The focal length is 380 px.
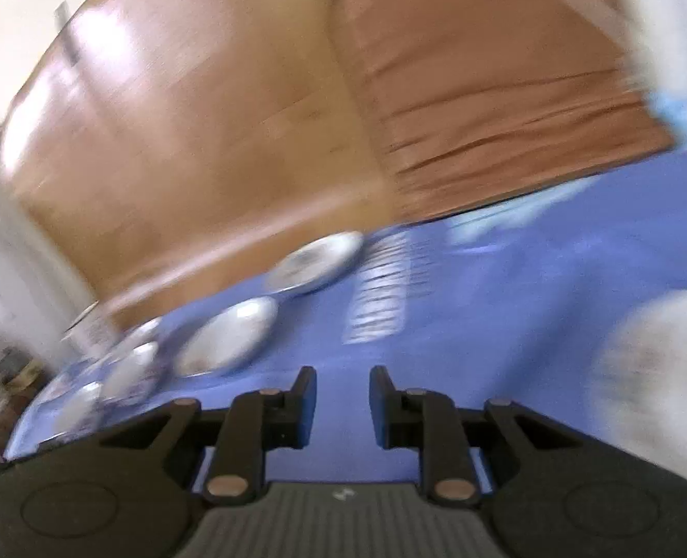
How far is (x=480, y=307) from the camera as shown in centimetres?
26.9

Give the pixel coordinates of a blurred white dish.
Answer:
(682,407)

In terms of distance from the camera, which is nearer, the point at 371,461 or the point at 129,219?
the point at 371,461

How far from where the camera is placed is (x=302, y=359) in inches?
12.99

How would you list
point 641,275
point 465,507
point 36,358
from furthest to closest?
point 36,358 > point 641,275 > point 465,507

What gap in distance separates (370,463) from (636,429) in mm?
154

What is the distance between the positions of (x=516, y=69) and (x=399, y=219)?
23.4 centimetres

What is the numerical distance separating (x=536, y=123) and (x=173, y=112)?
0.474 m

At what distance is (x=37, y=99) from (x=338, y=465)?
2.378ft

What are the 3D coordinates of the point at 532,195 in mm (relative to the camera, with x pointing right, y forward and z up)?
(194, 357, 86)

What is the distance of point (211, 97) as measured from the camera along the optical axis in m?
0.449

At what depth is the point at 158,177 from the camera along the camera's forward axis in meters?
0.537

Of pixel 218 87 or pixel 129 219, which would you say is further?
pixel 129 219

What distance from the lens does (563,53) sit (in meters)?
0.327

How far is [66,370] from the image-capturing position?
605mm

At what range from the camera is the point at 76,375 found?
1.957 feet

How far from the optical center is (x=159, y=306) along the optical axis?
66.2cm

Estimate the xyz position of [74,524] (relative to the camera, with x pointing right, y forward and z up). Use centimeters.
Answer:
(-3.9, 3.7, -3.6)
